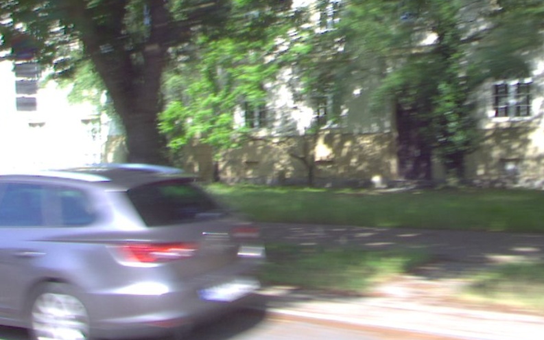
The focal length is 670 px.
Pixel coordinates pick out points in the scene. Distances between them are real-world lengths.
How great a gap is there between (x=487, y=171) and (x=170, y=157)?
43.8 ft

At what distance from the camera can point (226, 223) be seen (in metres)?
5.60

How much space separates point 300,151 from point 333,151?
5.59 ft

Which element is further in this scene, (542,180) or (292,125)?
(292,125)

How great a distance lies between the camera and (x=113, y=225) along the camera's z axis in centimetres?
513

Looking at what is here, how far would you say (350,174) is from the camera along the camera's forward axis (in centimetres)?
2888

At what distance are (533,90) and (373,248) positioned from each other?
17.9m

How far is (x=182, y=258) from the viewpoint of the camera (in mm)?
5142

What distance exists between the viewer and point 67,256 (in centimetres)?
519

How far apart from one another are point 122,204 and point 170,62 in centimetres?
651

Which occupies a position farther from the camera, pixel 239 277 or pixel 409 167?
pixel 409 167

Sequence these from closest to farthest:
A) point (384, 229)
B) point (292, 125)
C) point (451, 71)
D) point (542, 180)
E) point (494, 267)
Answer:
1. point (494, 267)
2. point (384, 229)
3. point (451, 71)
4. point (542, 180)
5. point (292, 125)

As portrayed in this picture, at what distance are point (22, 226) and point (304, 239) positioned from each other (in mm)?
5860

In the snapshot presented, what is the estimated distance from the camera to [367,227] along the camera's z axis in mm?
12299

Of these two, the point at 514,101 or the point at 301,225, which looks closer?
the point at 301,225

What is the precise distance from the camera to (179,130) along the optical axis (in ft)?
95.7

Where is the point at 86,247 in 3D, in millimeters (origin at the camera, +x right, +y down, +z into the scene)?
(-1415, 567, 5202)

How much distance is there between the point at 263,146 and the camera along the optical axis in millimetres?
31364

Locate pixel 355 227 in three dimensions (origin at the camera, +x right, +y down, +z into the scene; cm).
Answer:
(153, 101, 1232)

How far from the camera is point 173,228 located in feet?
17.0

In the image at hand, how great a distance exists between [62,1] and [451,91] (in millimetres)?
18114

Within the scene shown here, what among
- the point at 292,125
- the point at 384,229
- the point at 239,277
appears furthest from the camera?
the point at 292,125

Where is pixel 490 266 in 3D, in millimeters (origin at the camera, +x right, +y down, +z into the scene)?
(2665, 1126, 8116)
